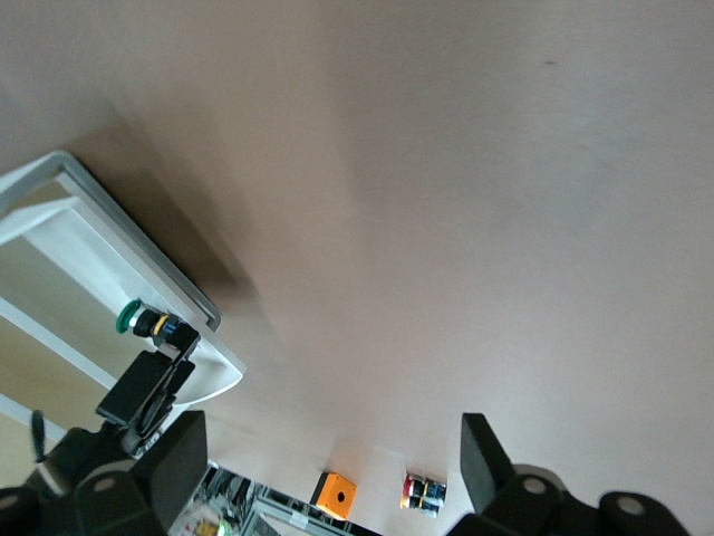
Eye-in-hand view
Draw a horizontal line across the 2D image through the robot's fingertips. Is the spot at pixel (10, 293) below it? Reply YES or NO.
NO
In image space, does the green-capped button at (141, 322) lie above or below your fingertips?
above
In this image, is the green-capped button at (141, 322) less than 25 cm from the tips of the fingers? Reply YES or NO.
NO
